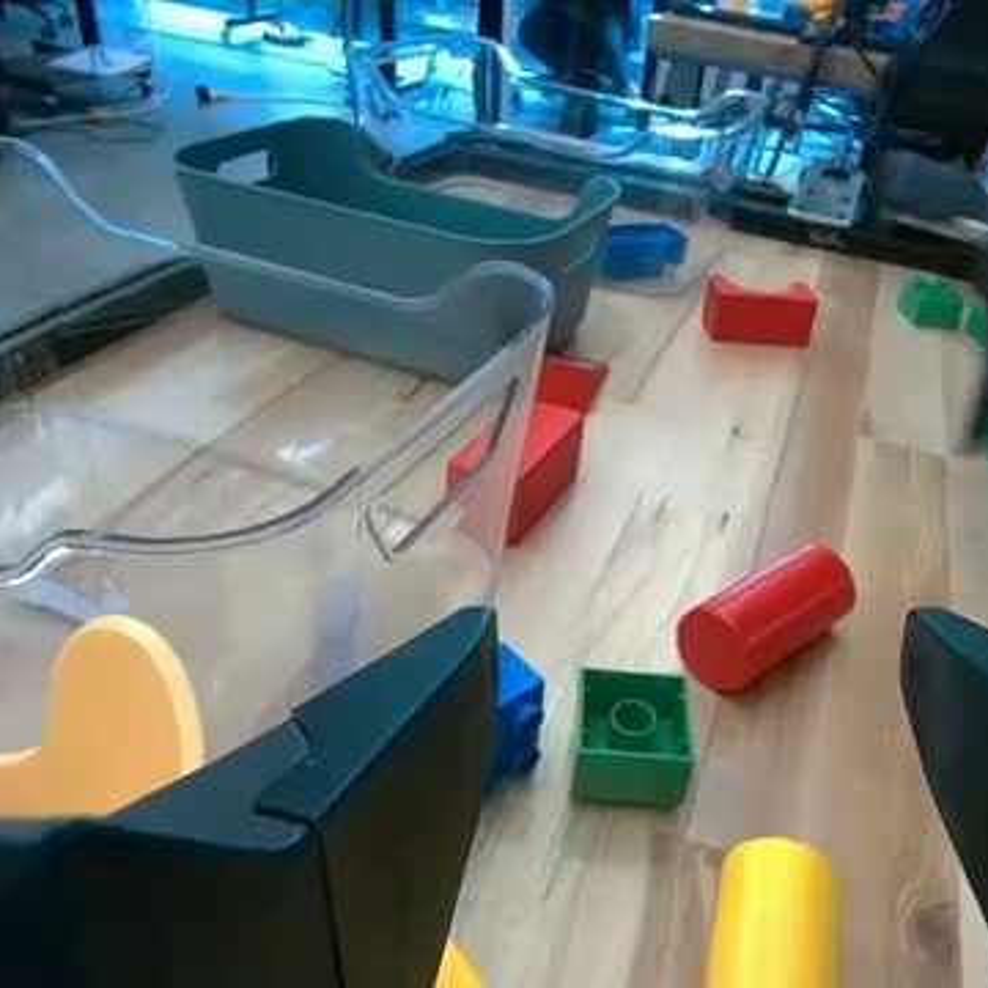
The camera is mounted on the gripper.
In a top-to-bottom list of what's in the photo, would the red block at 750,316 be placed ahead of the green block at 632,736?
yes

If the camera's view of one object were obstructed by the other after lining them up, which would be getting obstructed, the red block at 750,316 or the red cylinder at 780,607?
the red block

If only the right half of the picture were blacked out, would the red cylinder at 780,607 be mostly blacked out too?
yes

